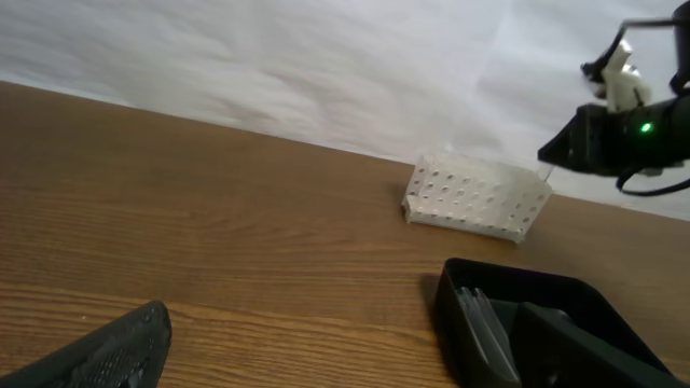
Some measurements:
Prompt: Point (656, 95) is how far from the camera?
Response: 61.6 cm.

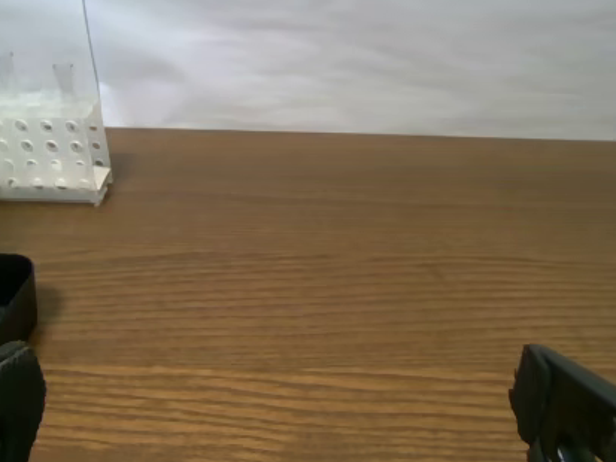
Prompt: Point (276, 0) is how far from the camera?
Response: 53.9 cm.

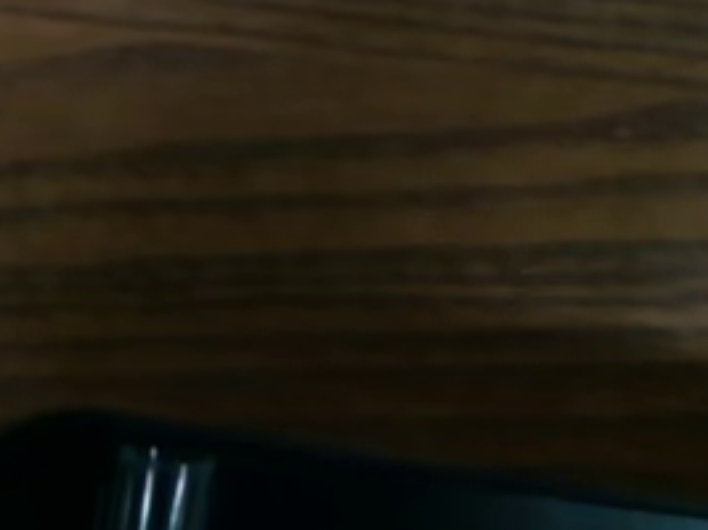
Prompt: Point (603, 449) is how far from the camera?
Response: 15.6 cm.

